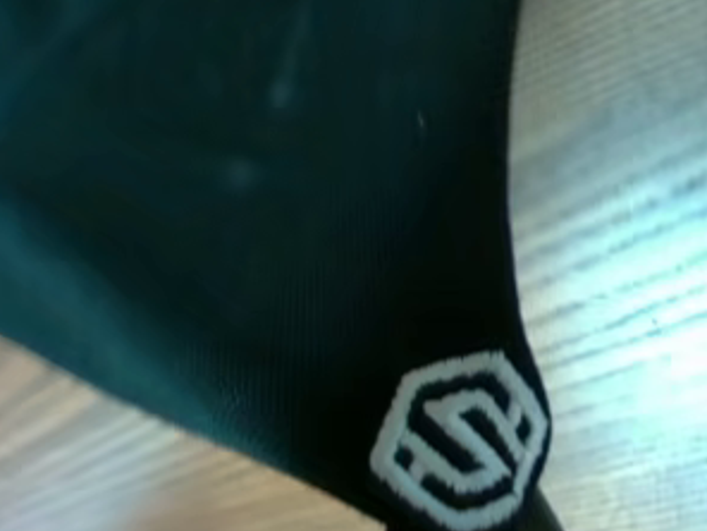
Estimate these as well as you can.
1. Can you tell me which is farther away, point (538, 336) or point (65, 383)?
a: point (538, 336)
b: point (65, 383)
b: point (65, 383)
2. Estimate the camera's range to point (216, 453).
a: 43.2 in
b: 12.7 in
c: 23.4 in
b: 12.7 in
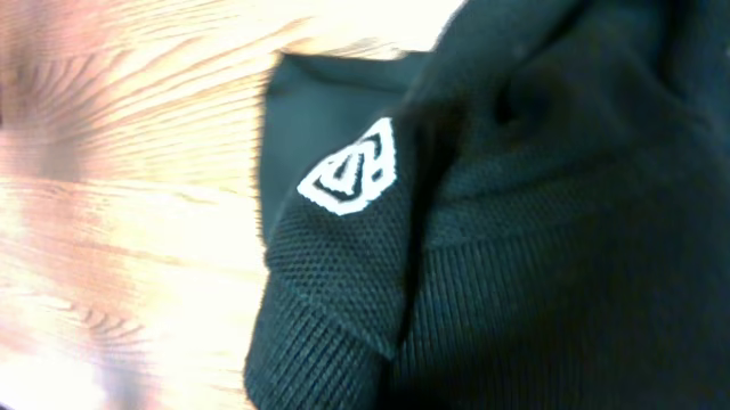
3. Can you tell me which is farther away, point (25, 62) or point (19, 271)?
a: point (25, 62)
b: point (19, 271)
b: point (19, 271)
4. Estimate the camera's range to point (264, 128).
a: 96.3 in
b: 46.6 in
c: 10.9 in
d: 22.6 in
c: 10.9 in
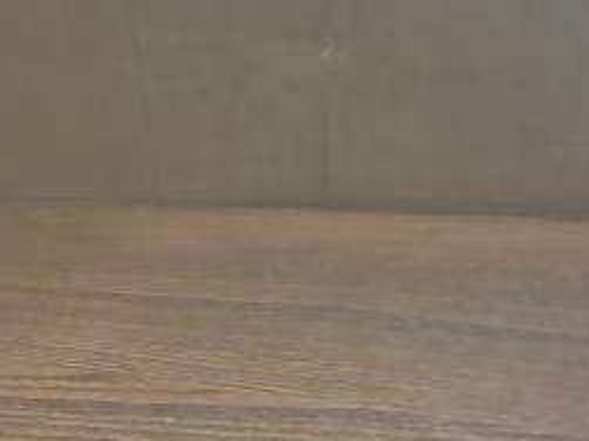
5. Estimate the camera's range to point (29, 282).
a: 38.7 in
b: 21.6 in
b: 21.6 in
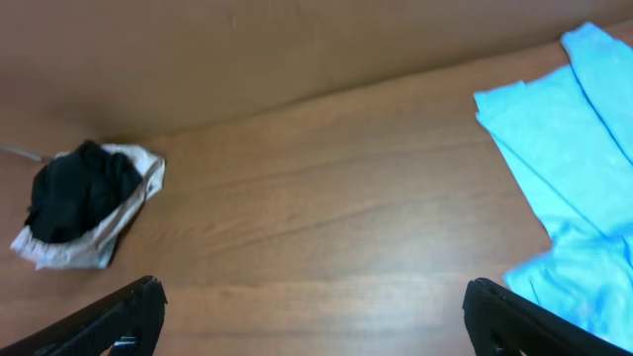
6. Estimate the camera's range to point (41, 213).
a: 190.4 in
b: 48.4 in
c: 96.0 in
d: 24.4 in
d: 24.4 in
